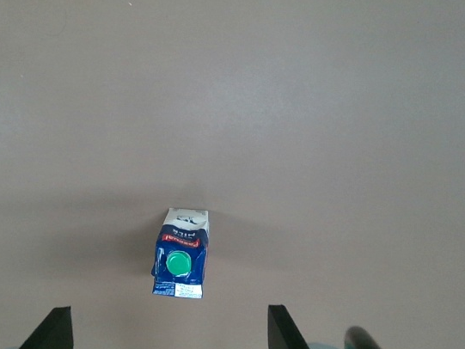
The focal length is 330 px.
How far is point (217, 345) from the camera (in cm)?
68.0
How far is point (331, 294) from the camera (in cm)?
65.6
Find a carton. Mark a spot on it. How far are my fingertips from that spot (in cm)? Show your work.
Where the fingertips would meet: at (170, 311), depth ≈ 16.4 cm
Carton: at (180, 254), depth ≈ 44.5 cm
Forward = object depth - fingertip depth = 44.5 - 16.4 = 28.1 cm
Right of the fingertips ≈ -0.4 cm
Down from the fingertips ≈ 2.6 cm
Total distance = √(forward² + right² + down²) = √(28.1² + (-0.4)² + 2.6²) = 28.2 cm
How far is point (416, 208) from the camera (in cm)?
62.6
